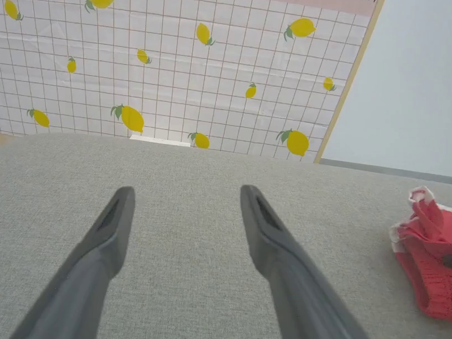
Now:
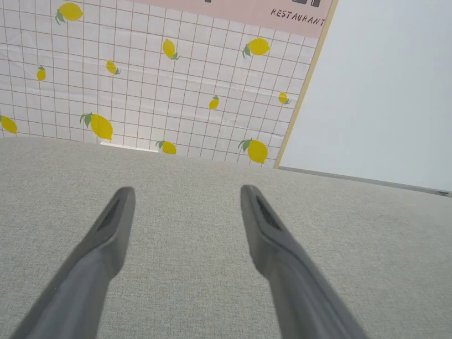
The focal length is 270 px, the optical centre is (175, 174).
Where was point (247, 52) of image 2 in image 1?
[288, 34]
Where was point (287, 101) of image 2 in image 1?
[333, 87]
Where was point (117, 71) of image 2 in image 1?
[148, 60]
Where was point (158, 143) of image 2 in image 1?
[190, 135]
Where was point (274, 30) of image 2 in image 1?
[320, 8]
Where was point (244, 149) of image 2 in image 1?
[283, 140]
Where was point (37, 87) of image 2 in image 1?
[68, 79]
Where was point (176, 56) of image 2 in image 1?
[210, 41]
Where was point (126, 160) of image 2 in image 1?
[164, 159]
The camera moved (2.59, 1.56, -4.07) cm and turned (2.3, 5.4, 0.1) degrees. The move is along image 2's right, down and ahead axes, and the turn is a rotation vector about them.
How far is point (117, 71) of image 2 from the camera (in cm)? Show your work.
In image 1: (148, 60)
Lens distortion: small
With the camera's turn undone = (148, 60) rotated by (-2.3, -5.4, -0.1) degrees = (122, 71)
Parallax in x = 122 - 117 = 5 px, too small to triangulate
Estimated depth ≈ 88.5 cm
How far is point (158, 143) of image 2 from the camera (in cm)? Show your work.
In image 1: (190, 135)
Lens distortion: small
With the camera's turn undone = (190, 135) rotated by (-2.3, -5.4, -0.1) degrees = (164, 146)
Parallax in x = 164 - 158 = 6 px, too small to triangulate
Estimated depth ≈ 100.4 cm
